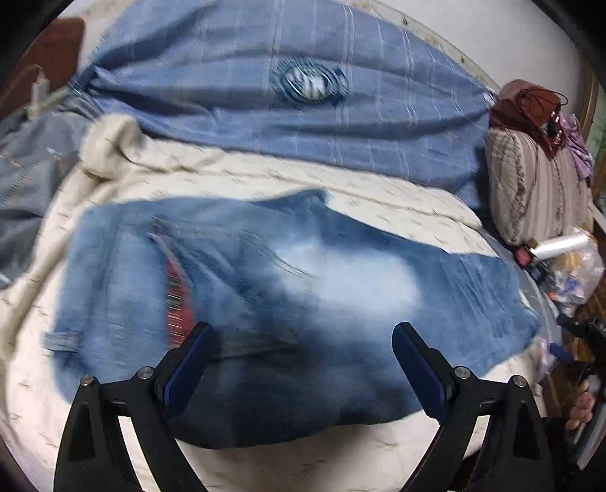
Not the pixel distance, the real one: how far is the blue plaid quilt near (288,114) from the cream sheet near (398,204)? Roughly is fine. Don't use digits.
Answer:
Twenty-six centimetres
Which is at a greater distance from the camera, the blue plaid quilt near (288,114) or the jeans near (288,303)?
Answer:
The blue plaid quilt
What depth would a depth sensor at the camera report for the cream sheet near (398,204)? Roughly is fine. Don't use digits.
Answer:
Thirty-seven centimetres
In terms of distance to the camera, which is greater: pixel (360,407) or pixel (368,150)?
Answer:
Pixel (368,150)
